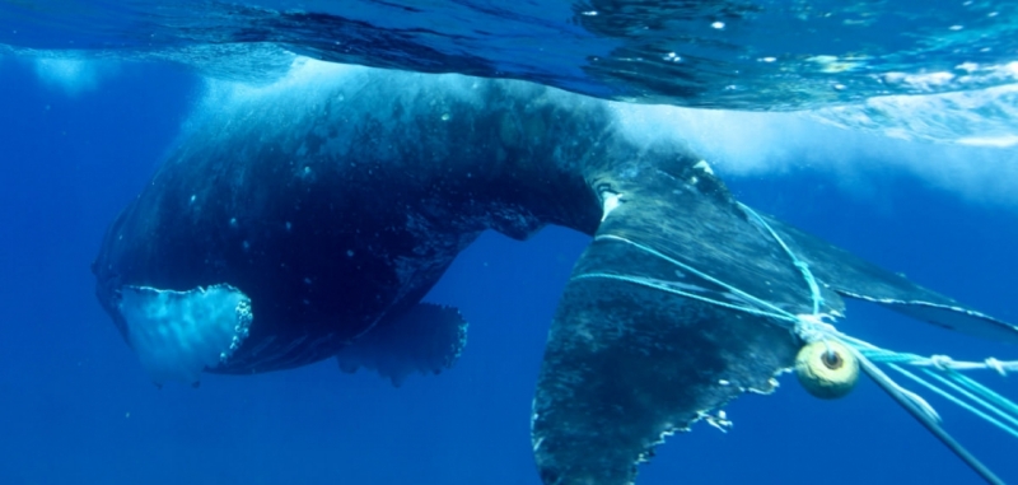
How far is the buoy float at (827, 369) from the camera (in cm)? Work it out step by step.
Edge pixels: (794, 369), (860, 369)
Real span ≈ 29.4 cm
Apparent span = 860 - 794 = 66 px
Focal length ≈ 690 px
Depth = focal length · real span / apparent span = 690 · 29.4 / 66 = 307.4 cm
